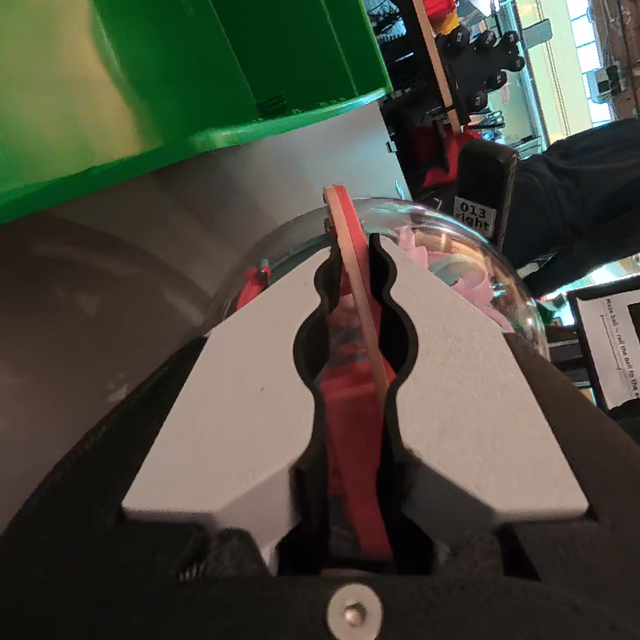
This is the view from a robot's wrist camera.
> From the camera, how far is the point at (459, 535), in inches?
I'd estimate 2.6in.
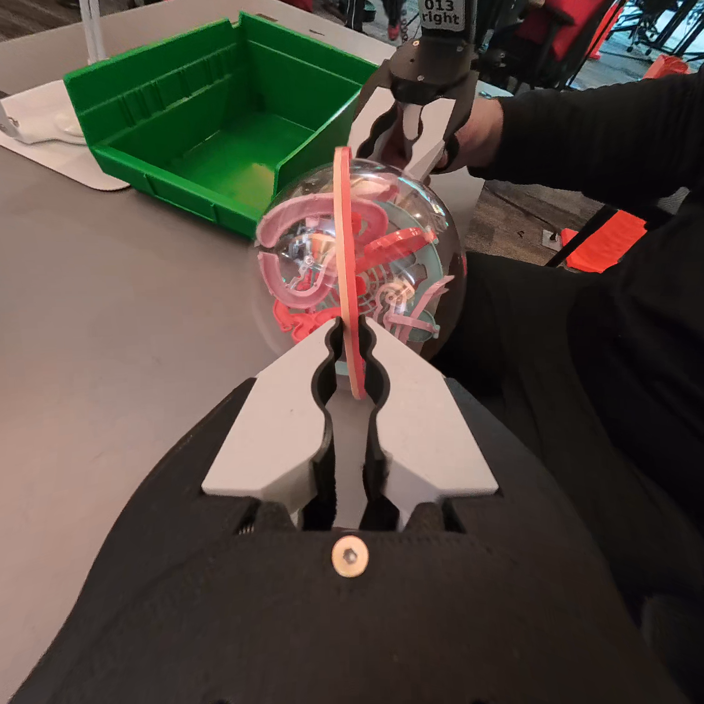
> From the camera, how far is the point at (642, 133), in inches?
I'd estimate 12.7in.
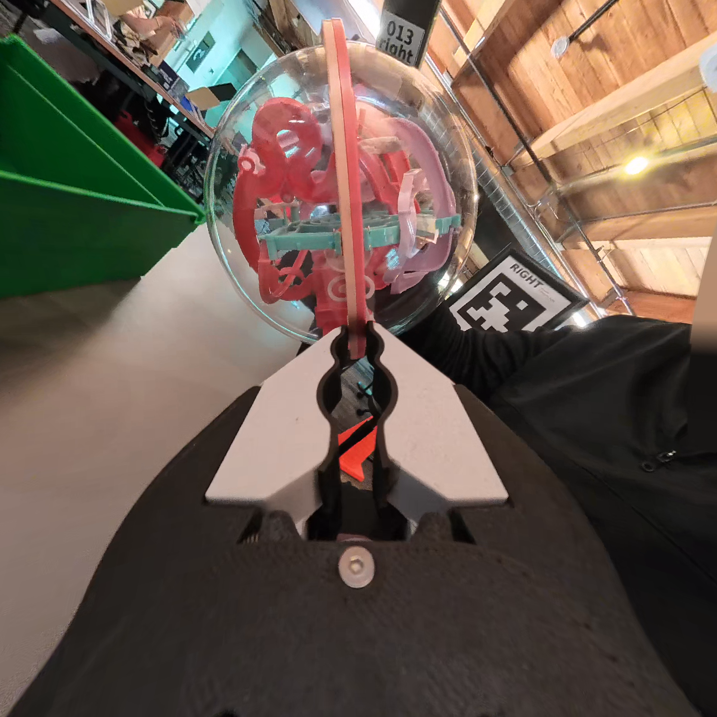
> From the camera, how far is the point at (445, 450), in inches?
I'd estimate 2.9in.
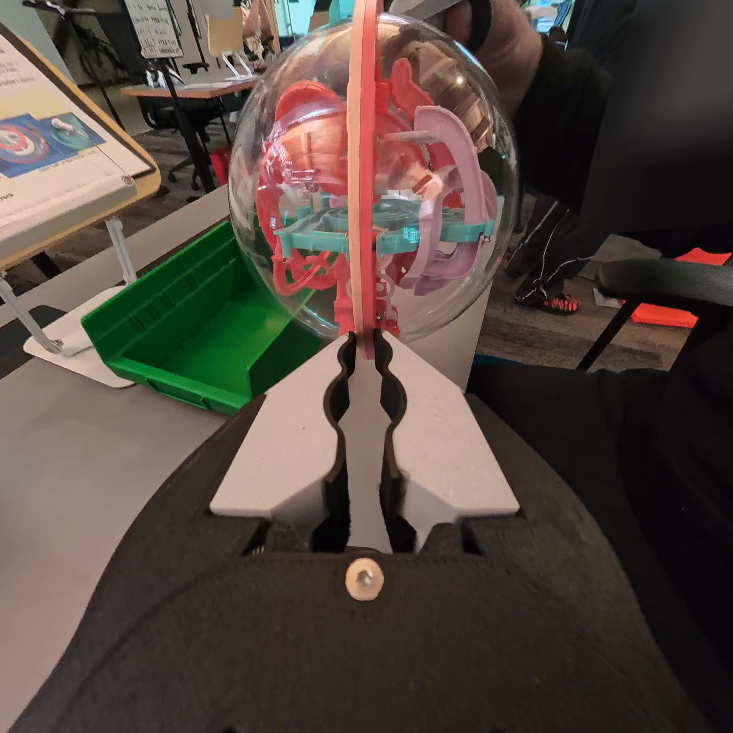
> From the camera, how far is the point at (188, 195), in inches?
I'd estimate 105.7in.
